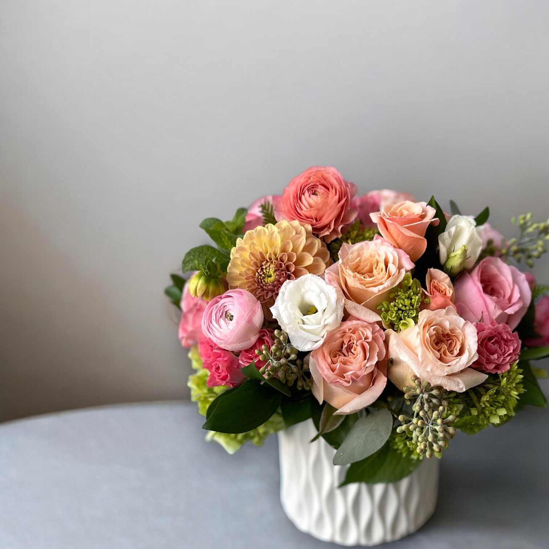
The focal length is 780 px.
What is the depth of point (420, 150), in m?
0.762
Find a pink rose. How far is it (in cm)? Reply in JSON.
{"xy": [435, 352], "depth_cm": 53.8}
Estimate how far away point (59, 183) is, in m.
0.787
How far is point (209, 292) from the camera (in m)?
0.594
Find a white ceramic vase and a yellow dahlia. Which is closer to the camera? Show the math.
White ceramic vase: pixel (349, 499), depth ≈ 64.3 cm
Yellow dahlia: pixel (275, 259), depth ≈ 58.4 cm
Comparison: 58.4 < 64.3
Closer to the camera: yellow dahlia
